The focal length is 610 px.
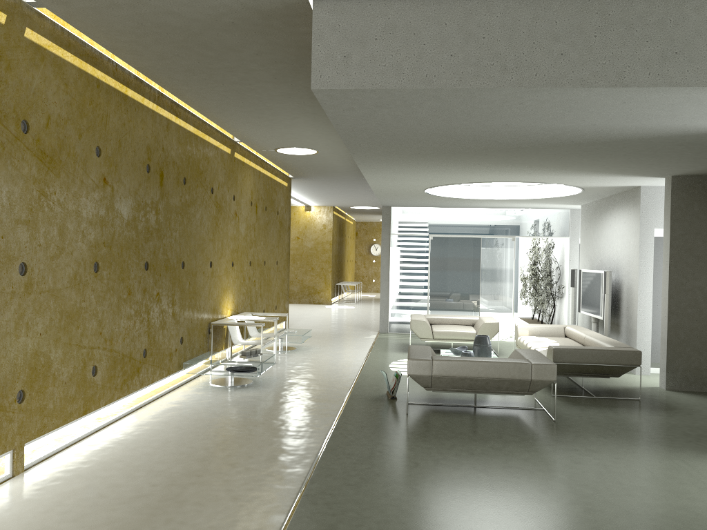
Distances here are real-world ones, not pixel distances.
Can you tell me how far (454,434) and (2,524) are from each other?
357 centimetres

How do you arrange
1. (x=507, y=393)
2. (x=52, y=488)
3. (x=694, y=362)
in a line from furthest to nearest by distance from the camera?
(x=694, y=362) → (x=507, y=393) → (x=52, y=488)

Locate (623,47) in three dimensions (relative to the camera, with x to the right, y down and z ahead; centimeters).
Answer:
(171, -138, 389)

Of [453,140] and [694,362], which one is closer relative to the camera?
[453,140]

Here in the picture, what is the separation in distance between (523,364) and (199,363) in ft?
12.1

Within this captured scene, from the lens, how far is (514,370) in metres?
6.09

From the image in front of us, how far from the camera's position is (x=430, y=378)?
244 inches

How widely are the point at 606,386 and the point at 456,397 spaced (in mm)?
2252

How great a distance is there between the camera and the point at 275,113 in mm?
7372

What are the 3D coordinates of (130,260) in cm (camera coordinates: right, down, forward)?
(-216, -4, 593)

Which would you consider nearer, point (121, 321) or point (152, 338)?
point (121, 321)

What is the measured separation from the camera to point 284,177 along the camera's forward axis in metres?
12.8

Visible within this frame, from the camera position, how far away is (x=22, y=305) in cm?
431

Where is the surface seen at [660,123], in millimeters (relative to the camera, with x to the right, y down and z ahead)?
(2440, -1122, 4867)

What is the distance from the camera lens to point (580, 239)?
11.9m

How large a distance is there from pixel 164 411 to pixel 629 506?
4.27 meters

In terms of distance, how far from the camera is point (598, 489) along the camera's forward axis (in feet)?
14.0

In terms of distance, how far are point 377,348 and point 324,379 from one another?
2892 mm

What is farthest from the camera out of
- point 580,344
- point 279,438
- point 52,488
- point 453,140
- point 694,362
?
point 580,344

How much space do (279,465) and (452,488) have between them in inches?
51.3

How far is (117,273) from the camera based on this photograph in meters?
5.67

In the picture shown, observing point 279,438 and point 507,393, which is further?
point 507,393

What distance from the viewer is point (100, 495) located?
3972 millimetres
